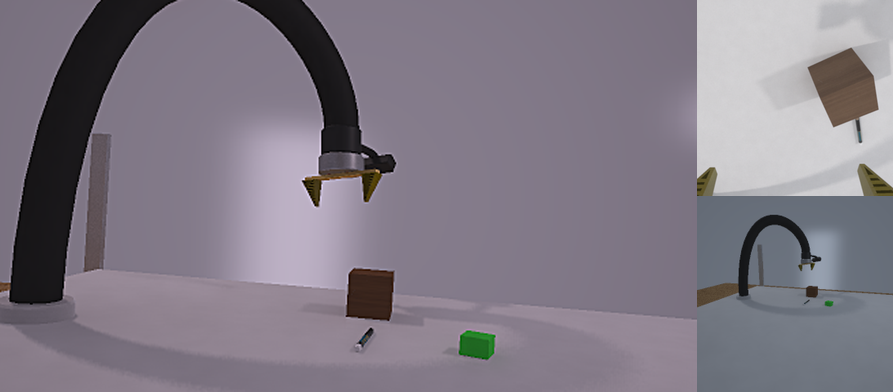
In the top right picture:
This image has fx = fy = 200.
Forward gap along the gripper's axis between gripper tips and the block at <845, 87>?
=> 4.2 inches
How far must the fingertips go to be at the pen?
=> 11.2 inches
The gripper needs to line up with the block at <845, 87>; what side-to-side move does that take?
=> Right: 2.5 inches
